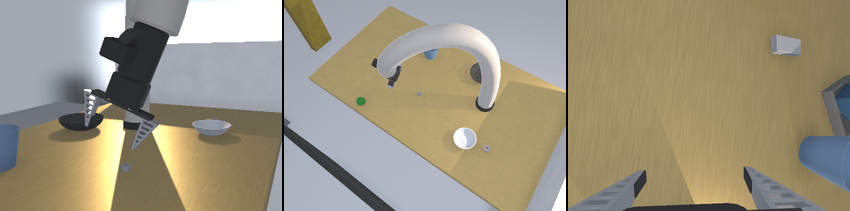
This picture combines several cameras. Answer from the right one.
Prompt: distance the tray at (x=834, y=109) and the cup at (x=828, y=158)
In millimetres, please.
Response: Looks like 127 millimetres.

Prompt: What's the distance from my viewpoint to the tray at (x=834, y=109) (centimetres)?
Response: The camera is 32.7 centimetres from the tray at (x=834, y=109).

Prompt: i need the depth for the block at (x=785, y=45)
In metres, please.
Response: Estimated at 0.275 metres.

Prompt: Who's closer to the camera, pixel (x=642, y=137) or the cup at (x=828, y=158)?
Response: It's pixel (x=642, y=137).

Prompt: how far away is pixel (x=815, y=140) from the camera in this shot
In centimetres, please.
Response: Estimated at 28.8 centimetres.

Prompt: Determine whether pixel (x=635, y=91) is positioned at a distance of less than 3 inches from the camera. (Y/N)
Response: N

